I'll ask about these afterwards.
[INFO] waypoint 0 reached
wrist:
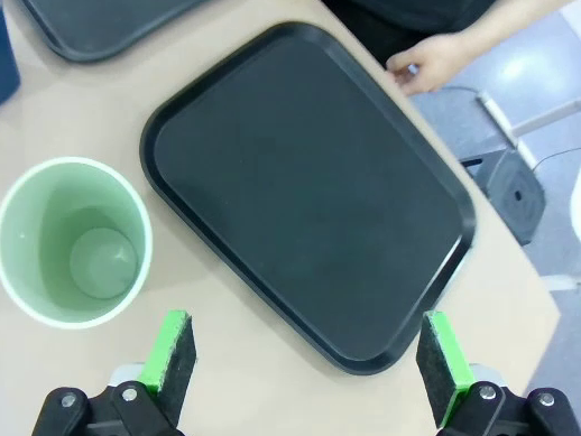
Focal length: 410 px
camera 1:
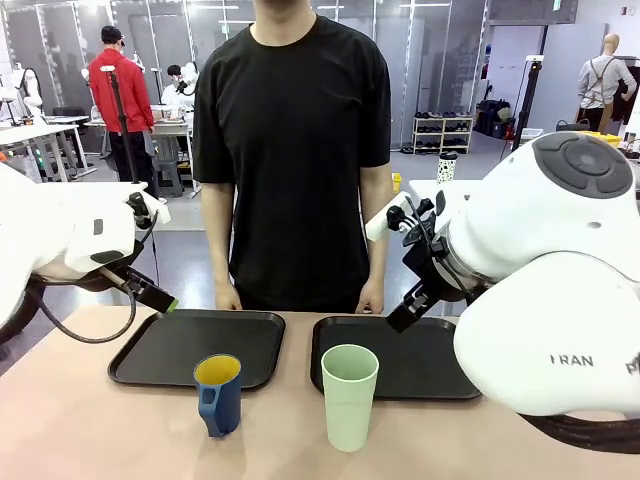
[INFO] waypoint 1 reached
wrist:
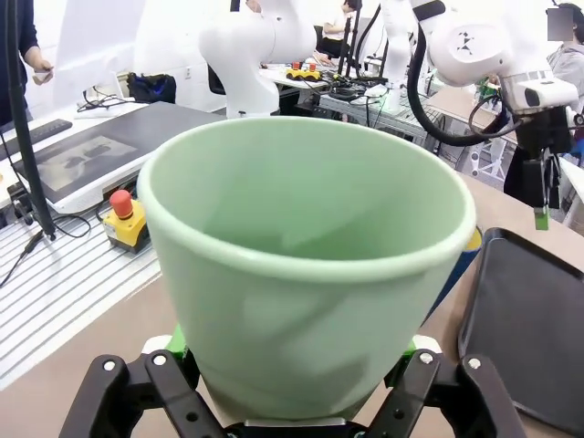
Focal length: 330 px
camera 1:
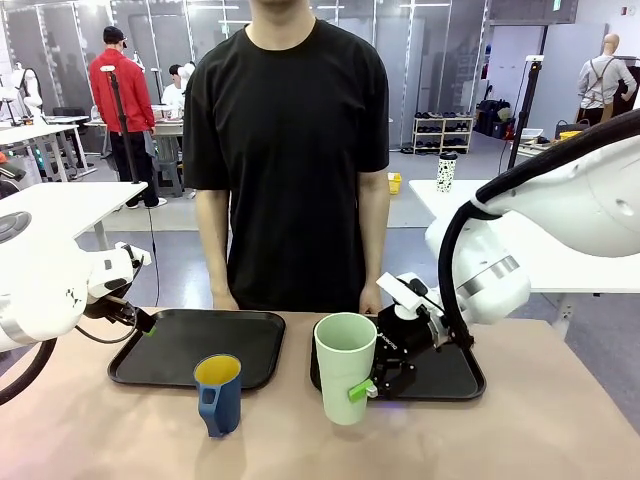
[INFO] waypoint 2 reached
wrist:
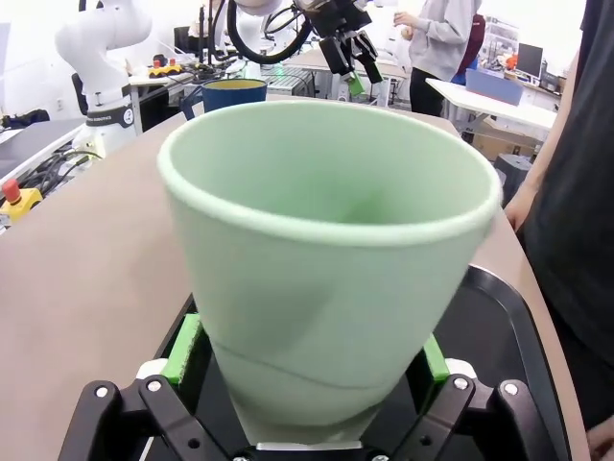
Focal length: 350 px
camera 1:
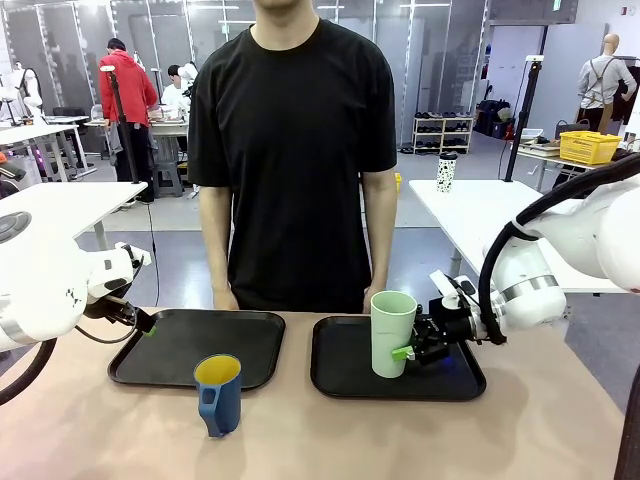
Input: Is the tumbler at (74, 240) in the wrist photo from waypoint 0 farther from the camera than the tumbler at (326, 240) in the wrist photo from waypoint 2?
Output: Yes
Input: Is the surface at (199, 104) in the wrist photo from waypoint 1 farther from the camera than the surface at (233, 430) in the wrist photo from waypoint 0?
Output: Yes
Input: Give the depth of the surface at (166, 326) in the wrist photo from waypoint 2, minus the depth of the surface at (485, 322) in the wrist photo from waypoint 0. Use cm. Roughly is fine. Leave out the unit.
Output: -23
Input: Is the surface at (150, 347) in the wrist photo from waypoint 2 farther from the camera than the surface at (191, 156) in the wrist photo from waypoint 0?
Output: No
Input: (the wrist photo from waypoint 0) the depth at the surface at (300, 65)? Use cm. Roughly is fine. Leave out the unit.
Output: 43
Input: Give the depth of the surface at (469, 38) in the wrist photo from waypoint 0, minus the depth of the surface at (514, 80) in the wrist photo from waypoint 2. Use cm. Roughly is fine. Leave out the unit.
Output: -257
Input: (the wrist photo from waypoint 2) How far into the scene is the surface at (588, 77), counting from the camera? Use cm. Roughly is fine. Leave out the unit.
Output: 25
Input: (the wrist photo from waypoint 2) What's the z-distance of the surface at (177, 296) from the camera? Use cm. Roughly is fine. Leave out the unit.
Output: 27
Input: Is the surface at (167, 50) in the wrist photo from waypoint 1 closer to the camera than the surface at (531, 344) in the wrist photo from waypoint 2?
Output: No
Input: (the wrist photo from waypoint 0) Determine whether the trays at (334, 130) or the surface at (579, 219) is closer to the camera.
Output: trays at (334, 130)
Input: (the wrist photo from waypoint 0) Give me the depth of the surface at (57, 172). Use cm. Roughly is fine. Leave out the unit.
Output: 20
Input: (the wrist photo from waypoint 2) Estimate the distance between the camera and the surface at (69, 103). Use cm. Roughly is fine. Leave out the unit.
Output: 236
